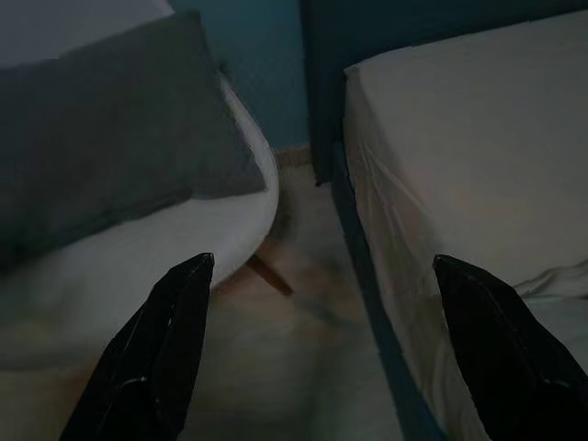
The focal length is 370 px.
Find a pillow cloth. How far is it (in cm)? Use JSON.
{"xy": [119, 129], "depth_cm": 41.9}
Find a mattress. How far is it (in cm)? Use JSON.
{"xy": [439, 190], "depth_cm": 44.2}
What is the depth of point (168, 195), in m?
0.447
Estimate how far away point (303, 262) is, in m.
0.891
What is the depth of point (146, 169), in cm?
42.4
